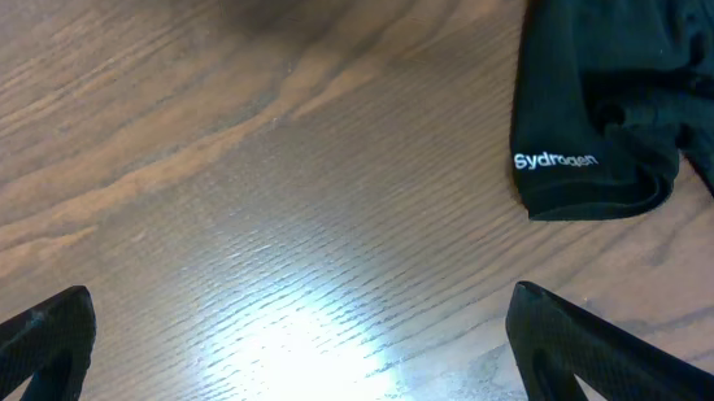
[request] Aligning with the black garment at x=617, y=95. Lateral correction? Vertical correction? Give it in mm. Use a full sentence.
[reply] Before approaching the black garment, the arm must first move 173 mm to the right and 12 mm up.
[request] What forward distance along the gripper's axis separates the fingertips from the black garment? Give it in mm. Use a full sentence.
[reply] Counting only the direction the gripper points, the black garment is ahead of the jaw tips by 152 mm.
